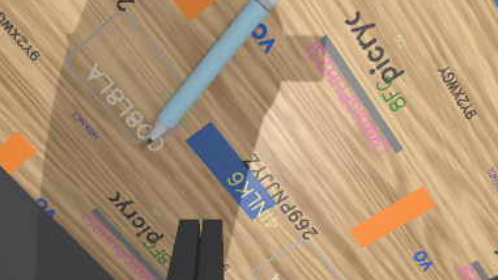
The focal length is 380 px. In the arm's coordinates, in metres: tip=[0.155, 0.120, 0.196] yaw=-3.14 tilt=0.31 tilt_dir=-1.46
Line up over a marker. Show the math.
Marker: pixel (217, 58)
Going straight down, the gripper lands at: (226, 131)
Gap right in the image ≈ -0.004 m
Gap up in the image ≈ 0.044 m
Image right, in the arm's axes = (cos(yaw), sin(yaw)) = (cos(-3.14), sin(-3.14)) = (-1.000, -0.002)
Image up, in the arm's axes = (-sin(yaw), cos(yaw)) = (0.002, -1.000)
Move = gap right × image right + gap up × image up = -0.004 × (-1.000, -0.002) + 0.044 × (0.002, -1.000) = (0.004, -0.044) m
Goal = tip + move = (0.155, 0.120) + (0.004, -0.044) = (0.159, 0.076) m
Length of the move = √(0.004² + (-0.044)²) = 0.044 m
Lined up to begin with (within 0.02 m)? 0.044 ≥ 0.02, so no
